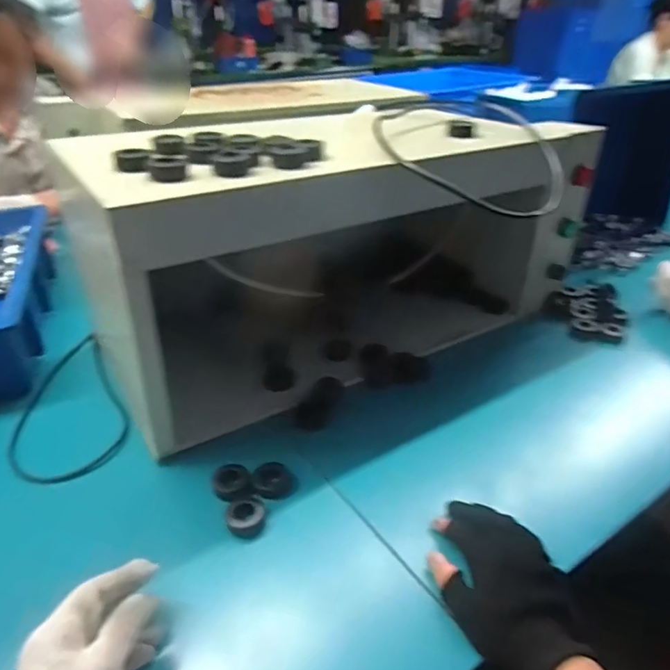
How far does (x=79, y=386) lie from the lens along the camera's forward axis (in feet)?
2.278

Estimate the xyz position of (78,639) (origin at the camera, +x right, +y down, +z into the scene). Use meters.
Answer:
(-0.172, 0.205, 0.350)

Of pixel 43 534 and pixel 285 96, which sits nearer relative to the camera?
pixel 43 534

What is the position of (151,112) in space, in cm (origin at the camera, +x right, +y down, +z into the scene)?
(-43.5, -52.8, 123.2)

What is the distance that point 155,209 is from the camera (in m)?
0.456

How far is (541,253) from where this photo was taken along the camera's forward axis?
0.808 metres

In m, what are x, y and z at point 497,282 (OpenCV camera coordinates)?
(0.252, -0.082, 0.808)

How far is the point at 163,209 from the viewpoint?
1.521ft

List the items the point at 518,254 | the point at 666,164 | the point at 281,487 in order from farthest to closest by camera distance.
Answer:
the point at 666,164, the point at 518,254, the point at 281,487

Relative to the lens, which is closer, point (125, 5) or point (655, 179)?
point (655, 179)

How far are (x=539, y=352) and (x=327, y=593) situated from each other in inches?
19.29

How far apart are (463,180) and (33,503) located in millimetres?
656

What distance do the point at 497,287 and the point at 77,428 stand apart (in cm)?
61.8

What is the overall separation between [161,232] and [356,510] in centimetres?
31.9

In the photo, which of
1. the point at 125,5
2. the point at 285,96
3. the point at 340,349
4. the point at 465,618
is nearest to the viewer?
the point at 465,618

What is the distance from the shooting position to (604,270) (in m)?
1.003

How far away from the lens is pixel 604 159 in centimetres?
122.3

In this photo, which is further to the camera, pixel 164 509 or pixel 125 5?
pixel 125 5

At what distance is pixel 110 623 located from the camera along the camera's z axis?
0.366 m

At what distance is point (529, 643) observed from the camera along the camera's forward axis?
0.380 m

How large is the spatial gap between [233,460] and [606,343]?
59.1 centimetres

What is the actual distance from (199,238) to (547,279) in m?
0.579

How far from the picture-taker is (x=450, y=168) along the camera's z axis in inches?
28.10
